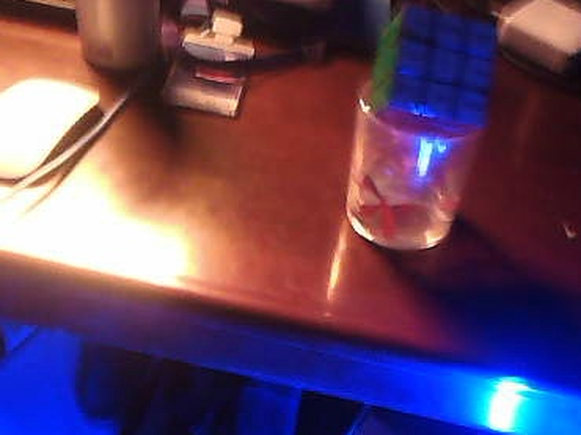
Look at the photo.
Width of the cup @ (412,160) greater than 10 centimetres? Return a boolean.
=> False
